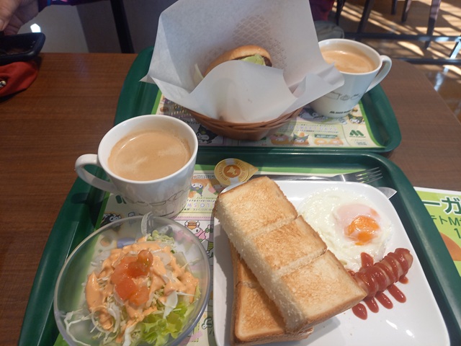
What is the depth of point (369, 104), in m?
0.480
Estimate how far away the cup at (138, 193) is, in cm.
34.5
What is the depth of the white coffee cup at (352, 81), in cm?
48.1
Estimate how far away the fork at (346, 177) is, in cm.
38.8
